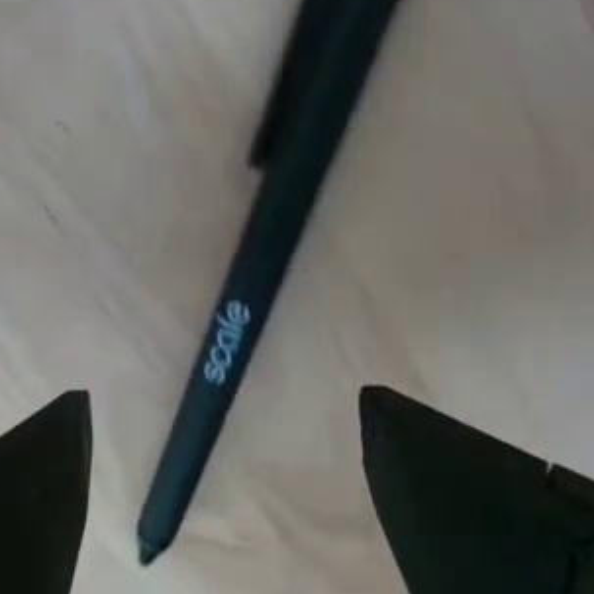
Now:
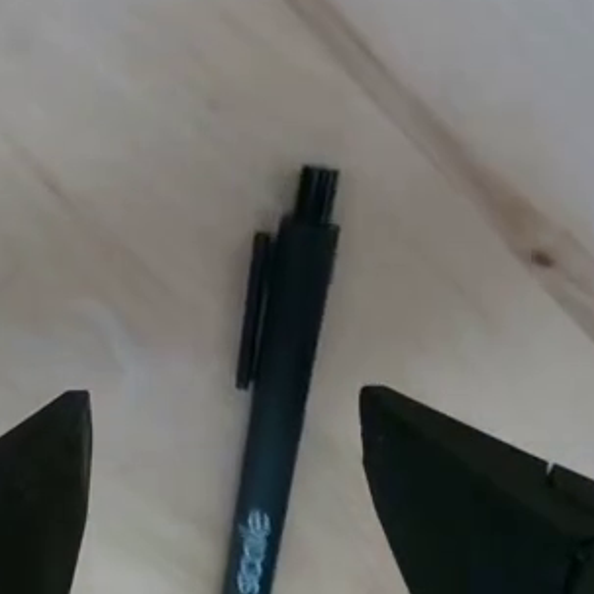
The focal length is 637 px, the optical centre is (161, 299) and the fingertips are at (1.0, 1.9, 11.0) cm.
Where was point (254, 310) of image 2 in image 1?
[284, 79]
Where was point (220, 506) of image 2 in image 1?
[202, 297]
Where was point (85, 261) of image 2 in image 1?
out of view
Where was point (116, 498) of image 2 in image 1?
[100, 263]
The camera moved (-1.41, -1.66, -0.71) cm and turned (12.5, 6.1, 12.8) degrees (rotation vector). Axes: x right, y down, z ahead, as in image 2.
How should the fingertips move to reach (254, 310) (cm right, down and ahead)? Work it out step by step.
Match in image 1: (284, 79)
Lens distortion: small
Without the rotation = (284, 79) rotated by (-12.5, -6.1, -12.8) degrees = (177, 214)
Disparity in y = 214 - 310 = -96 px
Pixels from centre = 214 - 299 = -85 px
Depth = (focal length * move down - pixels from centre * move ahead) / disparity = (637 * (-1.66) - (-85) * (-0.71)) / (-96) = (-1057.42 - 60.35) / (-96) = -1117.77 / (-96) = 11.6 cm
Right of the camera = (x - centre x) * depth / focal length = (254 - 161) * 11.6 / 637 = 1.7 cm
Down from the camera = (y - centre y) * depth / focal length = (310 - 299) * 11.6 / 637 = 0.2 cm
Offset = (right, down, depth) - fingertips = (1.7, 0.2, 11.6) - (1.0, 1.9, 11.0) = (0.7, -1.7, 0.6) cm
Would the fingertips close on that exact spot? maybe
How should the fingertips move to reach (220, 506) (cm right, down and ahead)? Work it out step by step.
Match in image 1: (202, 297)
Lens distortion: small
Without the rotation = (202, 297) rotated by (-12.5, -6.1, -12.8) degrees = (149, 435)
Disparity in x = 149 - 220 = -71 px
Pixels from centre = 149 - 161 = -12 px
Depth = (focal length * move right - pixels from centre * move ahead) / disparity = (637 * (-1.41) - (-12) * (-0.71)) / (-71) = (-898.17 - 8.52) / (-71) = -906.69 / (-71) = 12.8 cm
Right of the camera = (x - centre x) * depth / focal length = (220 - 161) * 12.8 / 637 = 1.2 cm
Down from the camera = (y - centre y) * depth / focal length = (506 - 299) * 12.8 / 637 = 4.2 cm
Offset = (right, down, depth) - fingertips = (1.2, 4.2, 12.8) - (1.0, 1.9, 11.0) = (0.2, 2.3, 1.8) cm
Would the fingertips close on that exact spot? no
